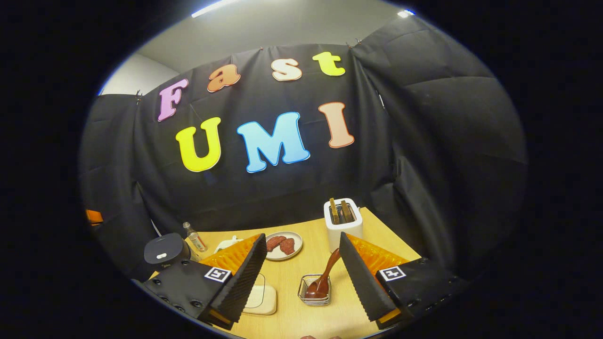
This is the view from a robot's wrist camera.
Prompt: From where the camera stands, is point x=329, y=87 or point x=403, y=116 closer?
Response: Point x=403, y=116.

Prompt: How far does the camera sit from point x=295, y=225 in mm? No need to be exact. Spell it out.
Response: Eight hundred four millimetres.

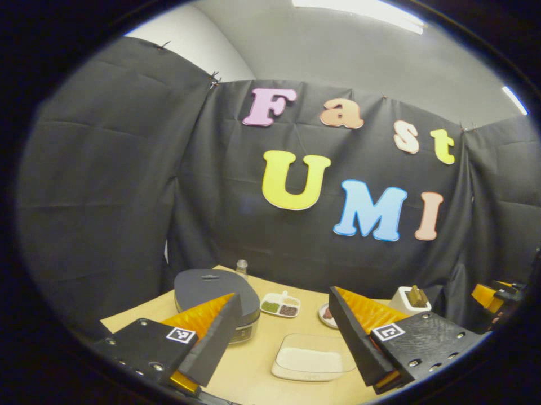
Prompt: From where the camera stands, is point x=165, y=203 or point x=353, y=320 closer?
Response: Point x=353, y=320.

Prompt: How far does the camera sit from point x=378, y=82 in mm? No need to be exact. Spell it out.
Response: One thousand six hundred twenty millimetres.

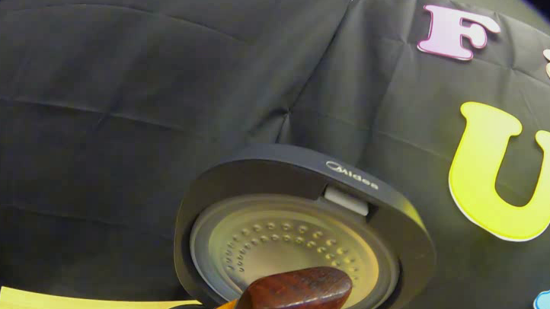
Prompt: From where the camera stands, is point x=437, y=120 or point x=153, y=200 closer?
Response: Point x=437, y=120.

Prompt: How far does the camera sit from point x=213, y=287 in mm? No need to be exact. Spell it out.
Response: Two hundred sixty-seven millimetres.

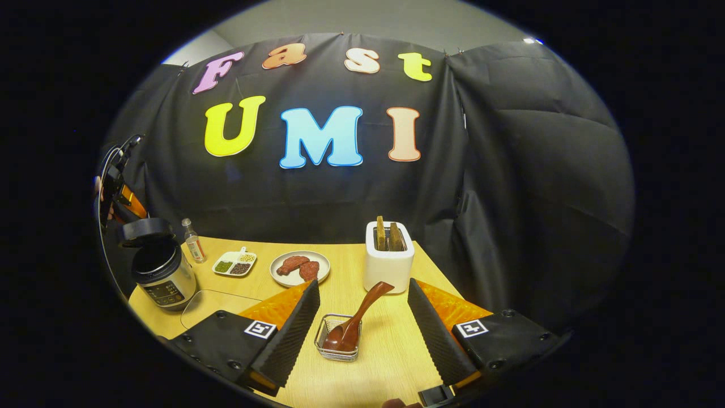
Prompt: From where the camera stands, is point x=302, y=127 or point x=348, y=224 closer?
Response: Point x=302, y=127.

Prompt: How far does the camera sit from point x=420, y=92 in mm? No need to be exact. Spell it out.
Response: Seven hundred seventy millimetres.

